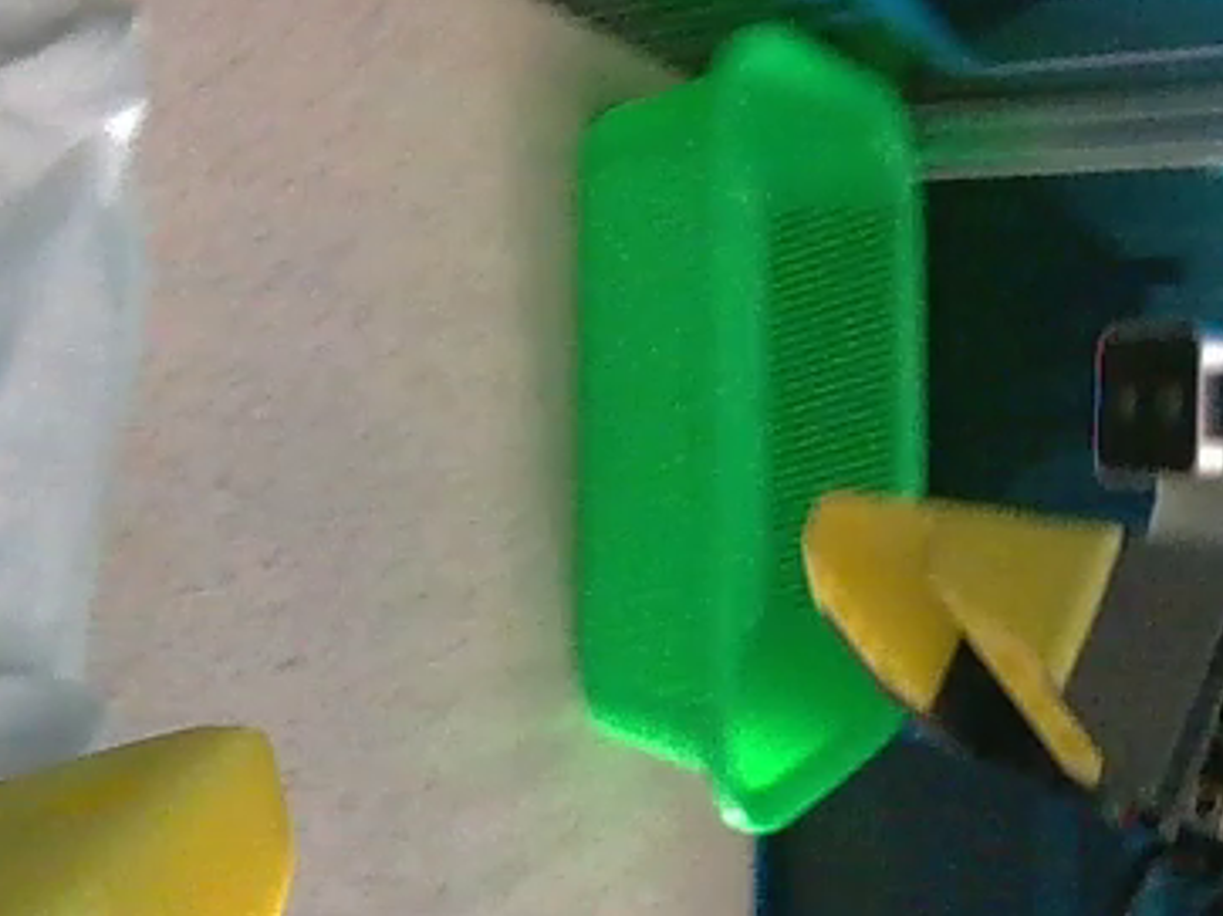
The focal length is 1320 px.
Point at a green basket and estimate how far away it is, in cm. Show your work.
Pixel: (717, 684)
Opposite edges: (751, 32), (751, 829)
Span in pixels = 829 - 32 = 797 px
Physical span ≈ 36.1 cm
Distance = focal length · physical span / span in pixels = 1320 · 36.1 / 797 = 59.8 cm
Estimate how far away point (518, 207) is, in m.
0.600
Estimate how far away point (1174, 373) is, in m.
0.357
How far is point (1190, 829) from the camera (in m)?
0.317
